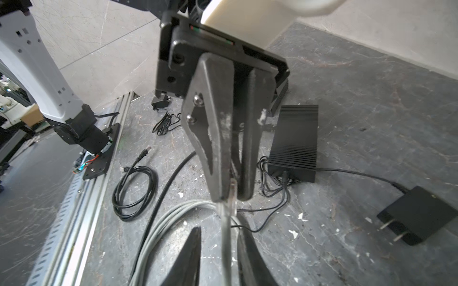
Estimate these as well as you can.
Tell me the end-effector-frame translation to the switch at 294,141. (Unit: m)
The hand-frame displacement from the fingertips to the switch at 294,141 is 0.13 meters to the right, 0.03 meters down and 0.17 meters forward.
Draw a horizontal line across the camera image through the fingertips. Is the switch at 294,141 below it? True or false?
False.
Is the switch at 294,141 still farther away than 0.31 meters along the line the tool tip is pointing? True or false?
False
